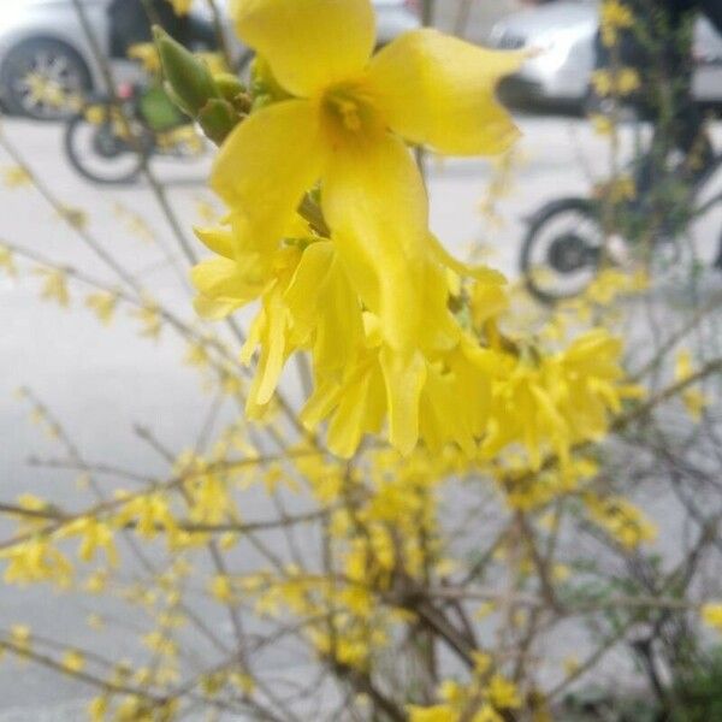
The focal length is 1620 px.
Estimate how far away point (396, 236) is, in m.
0.23
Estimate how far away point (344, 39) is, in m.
0.23
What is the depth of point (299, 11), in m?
0.22
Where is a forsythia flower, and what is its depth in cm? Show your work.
Pixel: (692, 394)
Endpoints: (680, 351), (698, 420)
Size in the image = sqrt((698 - 680)^2 + (420 - 351)^2) = 71 px
Real size: about 2.4 cm
Distance from the camera = focal length * real size / size in the image = 1620 * 2.4 / 71 = 54.8 cm
